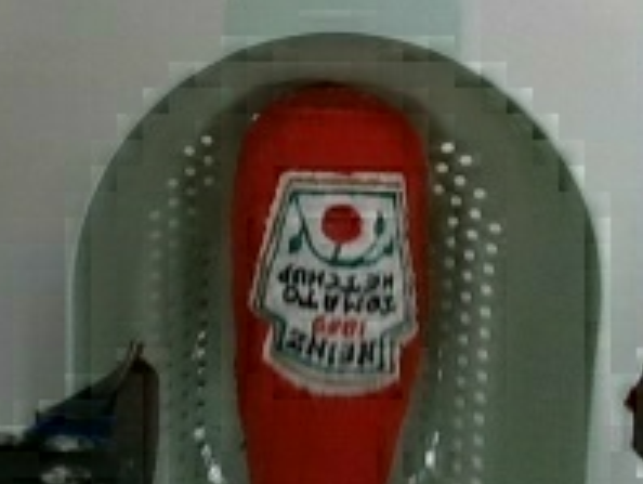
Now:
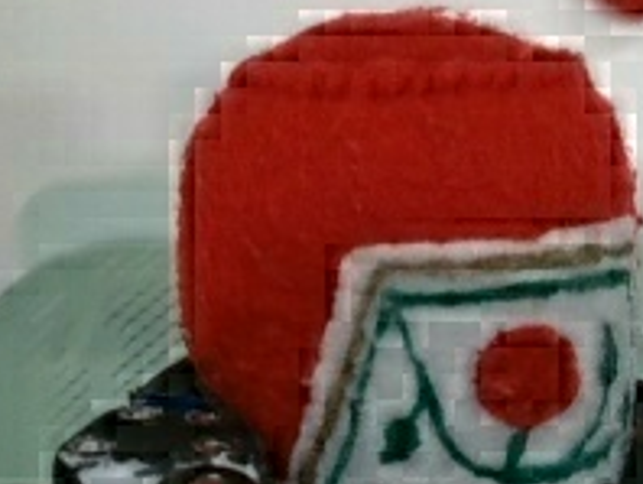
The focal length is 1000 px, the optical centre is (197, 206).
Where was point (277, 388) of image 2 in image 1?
moved
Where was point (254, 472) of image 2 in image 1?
on the gripper
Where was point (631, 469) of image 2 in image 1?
on the gripper
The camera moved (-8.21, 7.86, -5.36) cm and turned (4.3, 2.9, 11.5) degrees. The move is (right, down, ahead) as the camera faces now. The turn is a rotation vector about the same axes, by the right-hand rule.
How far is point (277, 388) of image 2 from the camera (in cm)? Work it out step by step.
Same point in image 1: it moved, so can't triangulate
Estimated depth ≈ 13.7 cm
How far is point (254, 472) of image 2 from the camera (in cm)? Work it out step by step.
Same point in image 1: it moves with the camera, so can't triangulate
Estimated depth ≈ 11.6 cm
